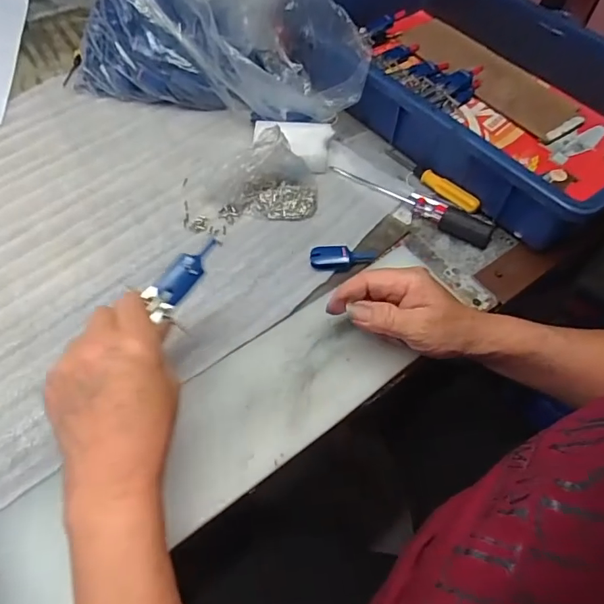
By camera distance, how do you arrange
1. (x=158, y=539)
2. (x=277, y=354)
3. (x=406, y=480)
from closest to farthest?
(x=158, y=539) < (x=277, y=354) < (x=406, y=480)

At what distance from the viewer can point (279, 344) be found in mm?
395

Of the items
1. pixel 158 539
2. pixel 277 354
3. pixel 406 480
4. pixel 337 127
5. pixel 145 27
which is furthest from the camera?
pixel 337 127

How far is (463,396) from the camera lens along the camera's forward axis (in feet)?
1.588

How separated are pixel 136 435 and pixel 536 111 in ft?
1.962

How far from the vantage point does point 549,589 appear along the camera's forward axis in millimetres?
205

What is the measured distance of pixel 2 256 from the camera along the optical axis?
43.2 centimetres

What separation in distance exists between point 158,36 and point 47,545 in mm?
484

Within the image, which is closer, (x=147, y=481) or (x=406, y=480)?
(x=147, y=481)

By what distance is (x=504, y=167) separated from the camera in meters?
0.438

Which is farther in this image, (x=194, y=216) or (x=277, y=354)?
(x=194, y=216)

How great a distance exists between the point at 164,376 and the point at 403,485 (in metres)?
0.295

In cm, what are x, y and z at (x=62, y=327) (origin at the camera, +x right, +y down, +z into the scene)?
(-19.5, 2.1, 39.6)

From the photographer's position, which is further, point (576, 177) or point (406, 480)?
point (576, 177)

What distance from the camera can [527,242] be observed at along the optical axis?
0.485 m

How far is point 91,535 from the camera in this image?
229 millimetres

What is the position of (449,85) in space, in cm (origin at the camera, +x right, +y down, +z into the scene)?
(17.9, -26.2, 58.6)

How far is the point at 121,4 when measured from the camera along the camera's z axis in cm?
52.5

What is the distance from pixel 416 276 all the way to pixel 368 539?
9.65 inches

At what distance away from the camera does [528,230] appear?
0.482 meters

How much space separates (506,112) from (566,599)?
0.560m

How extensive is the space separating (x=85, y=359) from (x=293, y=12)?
1.500 feet

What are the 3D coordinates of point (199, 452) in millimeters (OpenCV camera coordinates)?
(-72, 106, 340)
